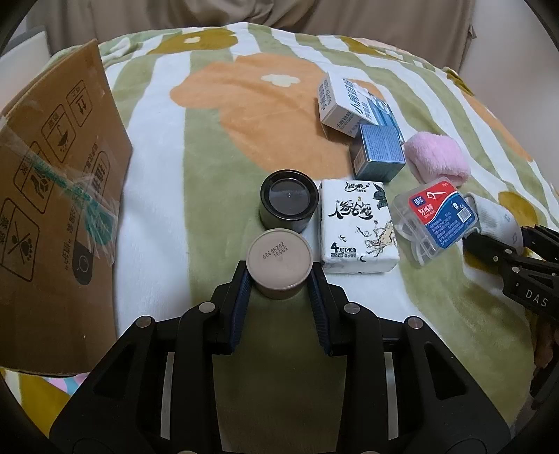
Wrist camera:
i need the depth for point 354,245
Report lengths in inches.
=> 4.4 inches
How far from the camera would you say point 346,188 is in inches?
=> 5.4 inches
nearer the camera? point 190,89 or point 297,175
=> point 297,175
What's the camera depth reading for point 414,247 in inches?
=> 5.0 inches
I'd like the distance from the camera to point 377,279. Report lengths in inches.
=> 4.8 inches
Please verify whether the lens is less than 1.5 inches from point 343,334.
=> no
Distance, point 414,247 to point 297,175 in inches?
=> 3.8 inches
